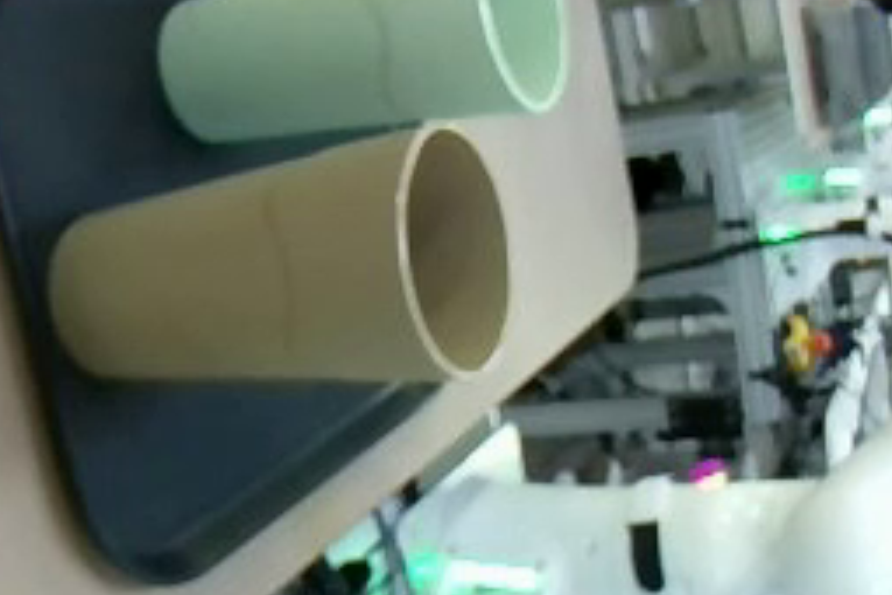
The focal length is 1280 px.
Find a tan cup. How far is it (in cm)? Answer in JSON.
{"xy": [355, 260], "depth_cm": 39.2}
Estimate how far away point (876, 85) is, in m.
2.239
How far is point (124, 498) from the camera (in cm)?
50.8
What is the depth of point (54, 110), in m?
0.482
